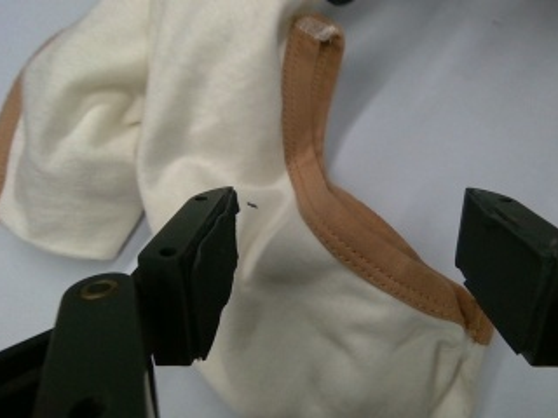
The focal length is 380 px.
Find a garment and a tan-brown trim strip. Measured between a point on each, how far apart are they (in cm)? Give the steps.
Garment: at (157, 117), depth ≈ 11.6 cm
Tan-brown trim strip: at (363, 241), depth ≈ 11.3 cm
Difference in the image plane ≈ 7.3 cm
Depth difference = 11.6 - 11.3 = 0.3 cm
Total distance = sqrt(difference in the image plane^2 + depth difference^2) = sqrt(7.3^2 + 0.3^2) = 7.3 cm
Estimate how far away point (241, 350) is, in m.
0.114
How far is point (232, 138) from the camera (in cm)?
12.1
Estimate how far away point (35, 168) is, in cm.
13.0
